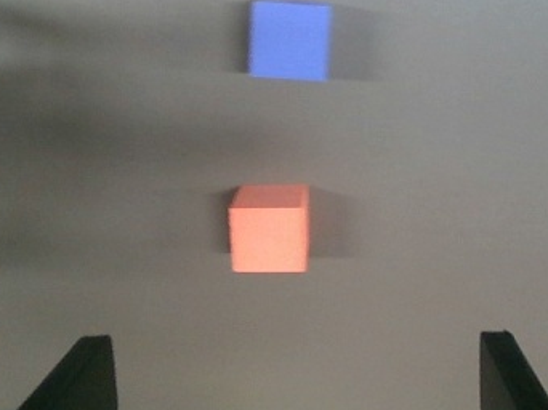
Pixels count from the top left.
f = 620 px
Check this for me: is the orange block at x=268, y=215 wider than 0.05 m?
yep
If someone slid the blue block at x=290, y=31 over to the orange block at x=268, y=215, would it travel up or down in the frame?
down
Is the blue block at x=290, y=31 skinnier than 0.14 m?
yep
